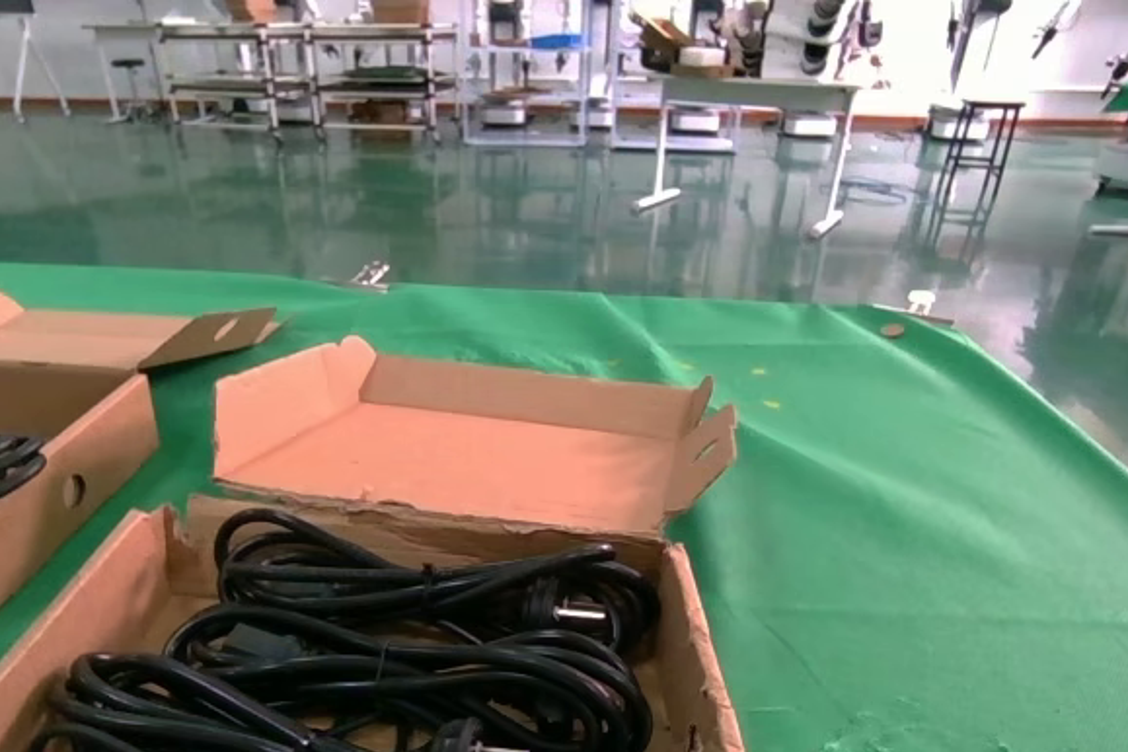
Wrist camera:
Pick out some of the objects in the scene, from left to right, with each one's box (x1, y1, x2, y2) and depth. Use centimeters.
black stool: [111, 58, 150, 123]; 496.5 cm
metal shelf cart: [158, 23, 314, 142]; 468.4 cm
metal shelf cart: [308, 23, 458, 142]; 428.3 cm
metal shelf cart: [460, 0, 592, 146]; 432.1 cm
metal shelf cart: [606, 0, 740, 154]; 433.5 cm
white folding table: [633, 76, 859, 240]; 277.1 cm
open cardboard box: [633, 14, 694, 64]; 283.4 cm
black stool: [939, 99, 1025, 191]; 390.5 cm

